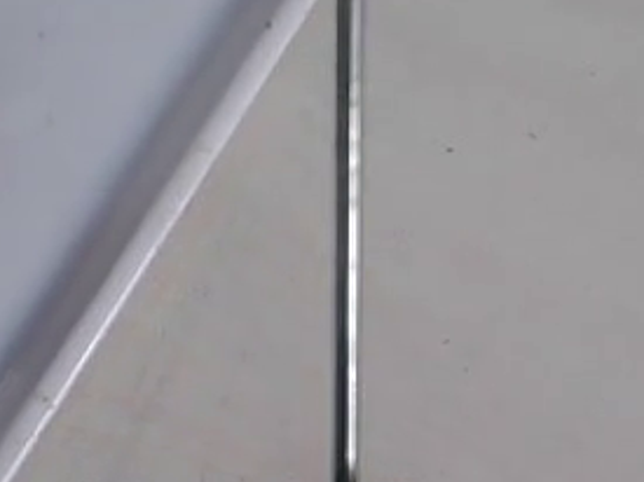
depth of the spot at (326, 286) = 28cm.
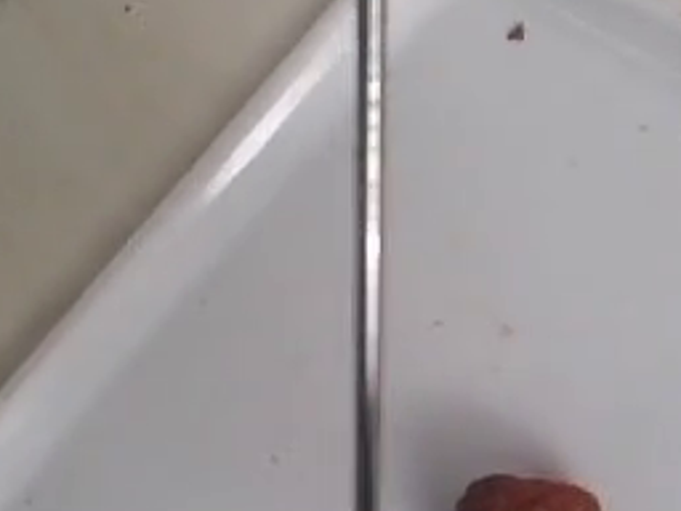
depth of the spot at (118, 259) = 32cm.
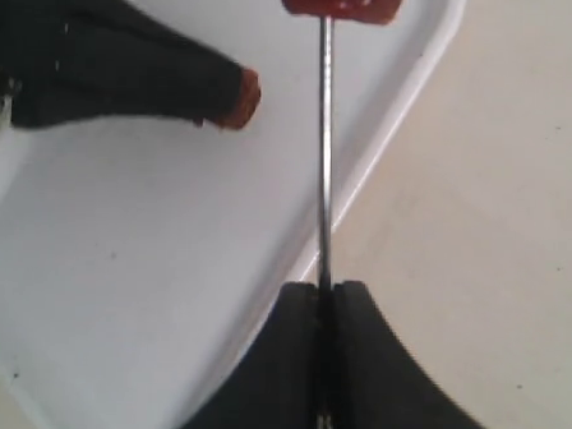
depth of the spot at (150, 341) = 27cm.
